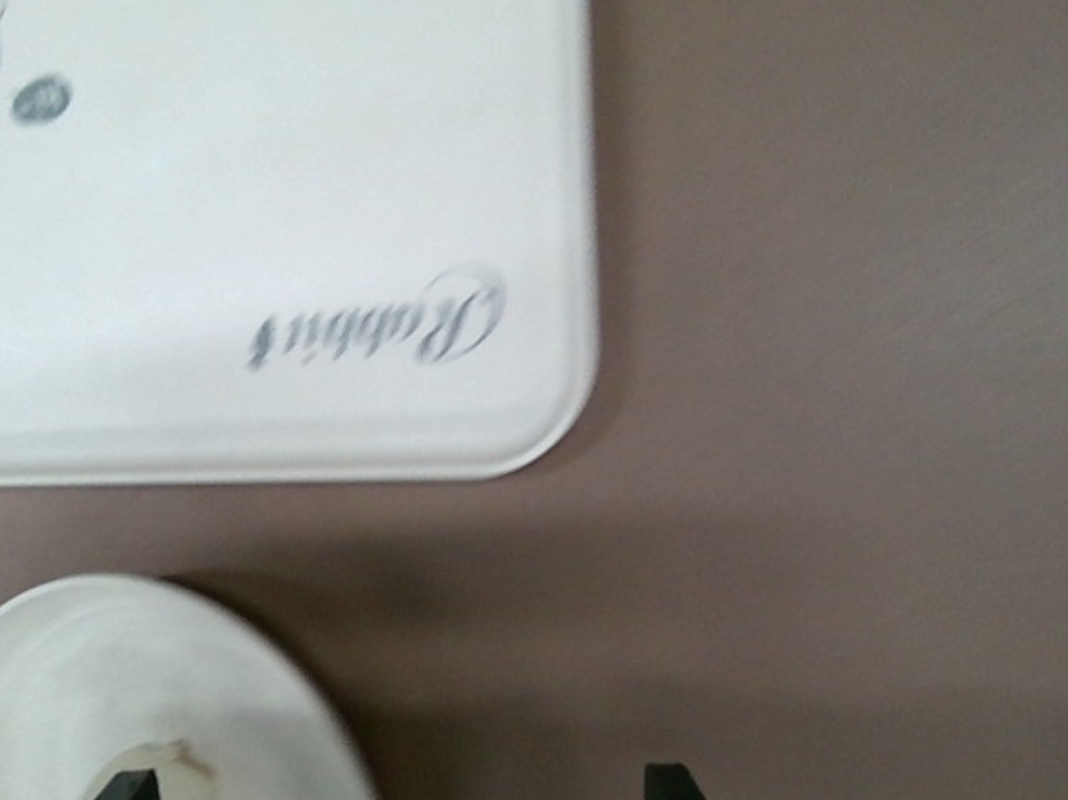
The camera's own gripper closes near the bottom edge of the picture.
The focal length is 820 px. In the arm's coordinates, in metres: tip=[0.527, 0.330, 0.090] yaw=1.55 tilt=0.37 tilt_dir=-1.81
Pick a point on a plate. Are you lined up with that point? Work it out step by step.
Plate: at (41, 714)
Going straight down, the gripper lands at: (527, 667)
Gap right in the picture ~ -0.188 m
Gap up in the picture ~ -0.032 m
Picture right, in the arm's axes = (cos(yaw), sin(yaw)) = (cos(1.55), sin(1.55)) = (0.021, 1.000)
Picture up, in the arm's axes = (-sin(yaw), cos(yaw)) = (-1.000, 0.021)
Move = gap right * picture right + gap up * picture up = -0.188 * (0.021, 1.000) + (-0.032) * (-1.000, 0.021) = (0.028, -0.189) m
New position = tip + move = (0.527, 0.330) + (0.028, -0.189) = (0.555, 0.141) m
Length of the move = sqrt(0.028**2 + (-0.189)**2) = 0.191 m
Lined up (within 0.02 m)? 0.191 >= 0.02, so no
